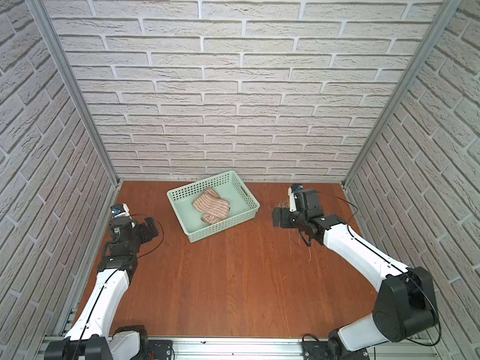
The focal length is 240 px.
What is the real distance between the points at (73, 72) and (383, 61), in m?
1.081
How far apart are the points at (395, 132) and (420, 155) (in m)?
0.170
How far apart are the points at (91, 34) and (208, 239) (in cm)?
81.4
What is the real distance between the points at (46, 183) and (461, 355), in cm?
132.3
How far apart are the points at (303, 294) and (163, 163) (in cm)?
83.9
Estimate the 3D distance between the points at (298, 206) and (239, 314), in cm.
42.6
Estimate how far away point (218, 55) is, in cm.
81.8
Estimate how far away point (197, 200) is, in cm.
110.6
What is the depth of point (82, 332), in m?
0.428
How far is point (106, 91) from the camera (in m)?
0.922
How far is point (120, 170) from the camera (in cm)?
122.9
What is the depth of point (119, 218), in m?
0.665
